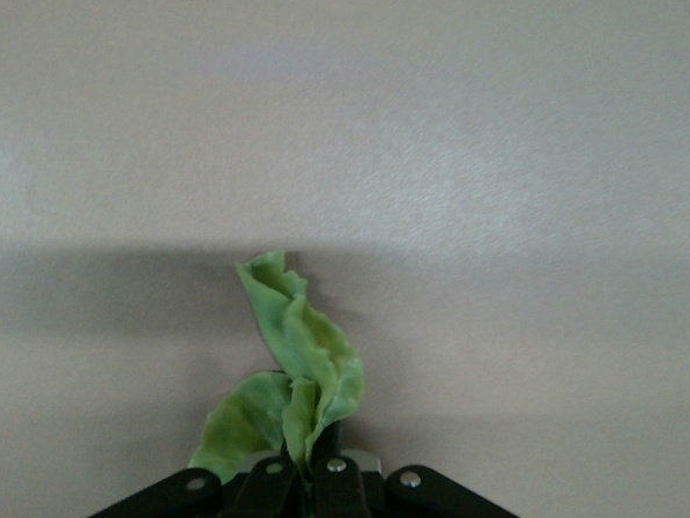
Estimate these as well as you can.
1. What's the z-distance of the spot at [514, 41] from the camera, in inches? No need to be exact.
6 in
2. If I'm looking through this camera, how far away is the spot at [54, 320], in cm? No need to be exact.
15 cm
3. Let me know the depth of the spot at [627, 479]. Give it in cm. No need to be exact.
16 cm
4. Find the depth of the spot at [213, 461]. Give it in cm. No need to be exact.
14 cm
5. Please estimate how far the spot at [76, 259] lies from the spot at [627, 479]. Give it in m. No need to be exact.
0.21 m
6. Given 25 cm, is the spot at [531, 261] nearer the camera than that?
Yes
